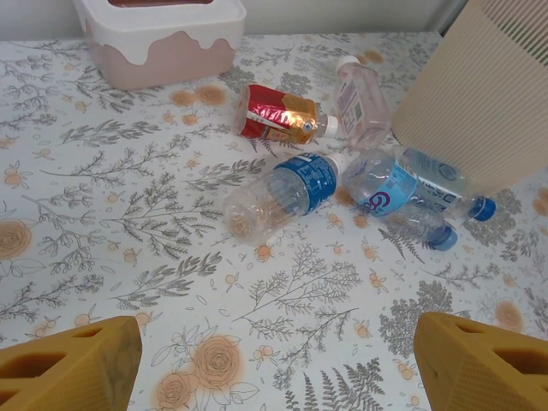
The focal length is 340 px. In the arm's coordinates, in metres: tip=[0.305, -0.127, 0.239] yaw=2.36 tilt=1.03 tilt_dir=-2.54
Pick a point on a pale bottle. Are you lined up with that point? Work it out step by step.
Pale bottle: pixel (360, 103)
Spot straight below the gripper: (200, 388)
Error right in the image ~ 0.176 m
Error up in the image ~ 0.344 m
Image right, in the arm's axes = (cos(yaw), sin(yaw)) = (cos(2.36), sin(2.36)) = (-0.710, 0.704)
Image up, in the arm's axes = (-sin(yaw), cos(yaw)) = (-0.704, -0.710)
Move = error right * image right + error up * image up = 0.176 * (-0.710, 0.704) + 0.344 * (-0.704, -0.710) = (-0.367, -0.120) m
New position = tip + move = (0.305, -0.127) + (-0.367, -0.120) = (-0.062, -0.247) m
Length of the move = sqrt((-0.367)**2 + (-0.120)**2) = 0.386 m
Lined up (within 0.02 m)? 0.386 >= 0.02, so no
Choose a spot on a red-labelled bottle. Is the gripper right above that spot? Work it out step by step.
Red-labelled bottle: pixel (278, 116)
Spot straight below the gripper: (200, 388)
Error right in the image ~ 0.059 m
Error up in the image ~ 0.290 m
Image right, in the arm's axes = (cos(yaw), sin(yaw)) = (cos(2.36), sin(2.36)) = (-0.710, 0.704)
Image up, in the arm's axes = (-sin(yaw), cos(yaw)) = (-0.704, -0.710)
Move = error right * image right + error up * image up = 0.059 * (-0.710, 0.704) + 0.290 * (-0.704, -0.710) = (-0.246, -0.164) m
New position = tip + move = (0.305, -0.127) + (-0.246, -0.164) = (0.059, -0.291) m
Length of the move = sqrt((-0.246)**2 + (-0.164)**2) = 0.296 m
Lined up (within 0.02 m)? 0.296 >= 0.02, so no
